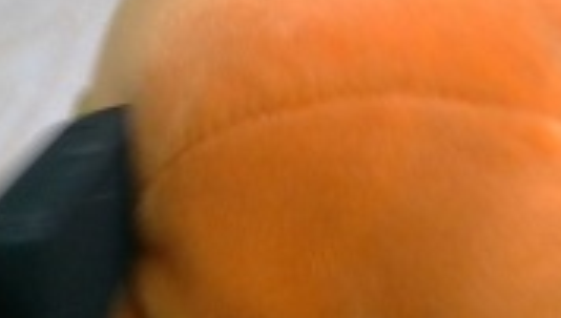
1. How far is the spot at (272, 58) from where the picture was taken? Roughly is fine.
~8 cm.
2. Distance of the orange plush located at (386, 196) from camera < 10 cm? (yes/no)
Yes.
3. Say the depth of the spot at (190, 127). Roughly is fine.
~8 cm.
